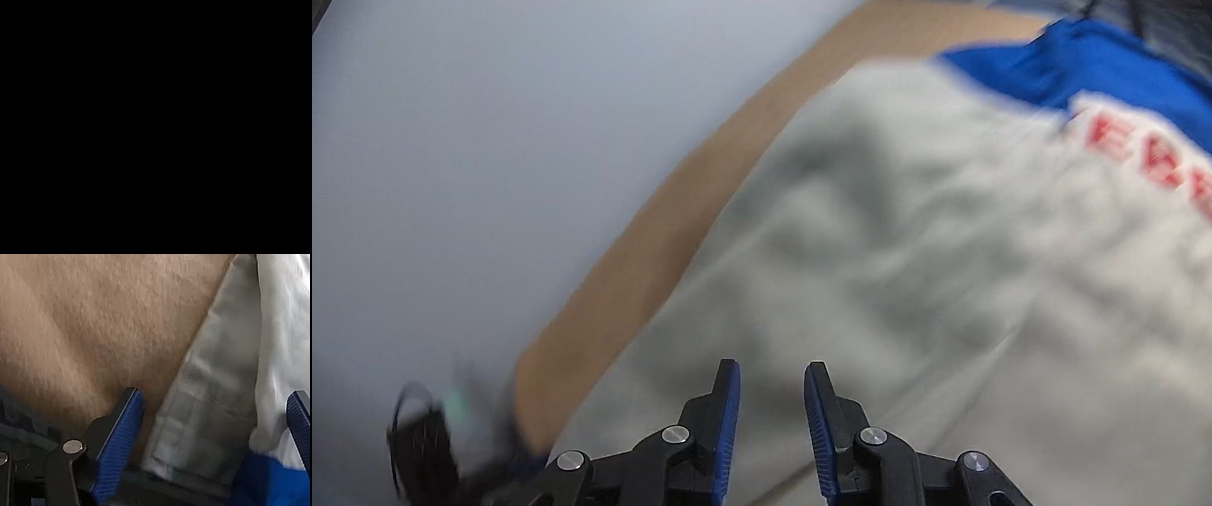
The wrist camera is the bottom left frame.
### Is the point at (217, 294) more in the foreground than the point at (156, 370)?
no

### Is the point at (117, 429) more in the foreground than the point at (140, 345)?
yes

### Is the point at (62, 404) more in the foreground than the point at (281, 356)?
yes

